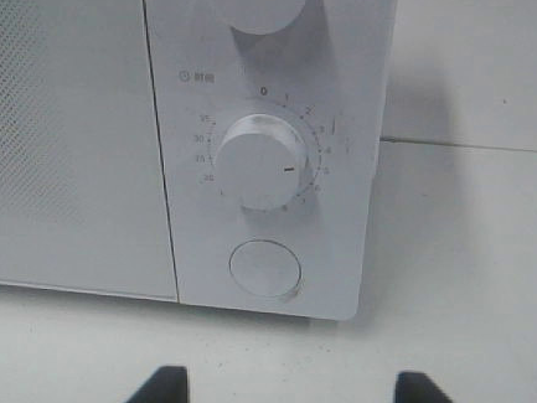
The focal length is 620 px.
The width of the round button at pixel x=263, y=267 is 3.4 cm.
